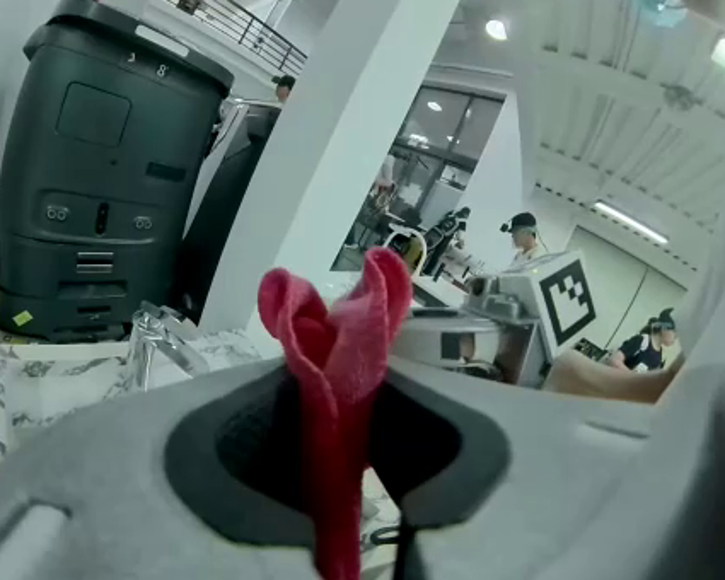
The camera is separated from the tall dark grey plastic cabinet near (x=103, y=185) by 40 centimeters.
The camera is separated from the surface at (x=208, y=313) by 75 centimeters.
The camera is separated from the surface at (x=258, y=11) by 294 centimeters.
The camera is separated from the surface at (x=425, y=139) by 511 centimeters.
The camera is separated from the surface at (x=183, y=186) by 60 centimeters.
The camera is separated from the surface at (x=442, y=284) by 238 centimeters.
